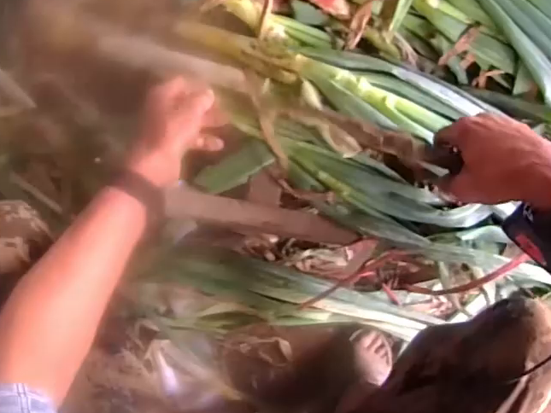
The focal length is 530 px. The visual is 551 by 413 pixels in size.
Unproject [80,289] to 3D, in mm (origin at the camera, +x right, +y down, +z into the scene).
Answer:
(-146, 68, 382)

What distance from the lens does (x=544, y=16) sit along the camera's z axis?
0.532 meters

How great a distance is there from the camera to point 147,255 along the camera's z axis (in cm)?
79.6

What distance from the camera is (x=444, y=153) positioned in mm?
451

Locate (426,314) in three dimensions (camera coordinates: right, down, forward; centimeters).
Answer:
(27.5, 20.4, 91.8)

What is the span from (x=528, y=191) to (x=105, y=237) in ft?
1.121

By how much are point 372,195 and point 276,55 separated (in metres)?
0.197

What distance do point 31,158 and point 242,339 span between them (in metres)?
0.469

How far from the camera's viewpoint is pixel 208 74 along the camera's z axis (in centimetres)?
57.2

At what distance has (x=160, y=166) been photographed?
1.511ft

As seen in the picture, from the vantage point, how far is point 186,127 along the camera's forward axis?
1.578 ft

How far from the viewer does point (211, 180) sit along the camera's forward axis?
62.8 cm

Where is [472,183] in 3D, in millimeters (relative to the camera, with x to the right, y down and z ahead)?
(169, -13, 429)

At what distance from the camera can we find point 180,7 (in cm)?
57.5

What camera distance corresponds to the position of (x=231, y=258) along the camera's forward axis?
2.782 ft
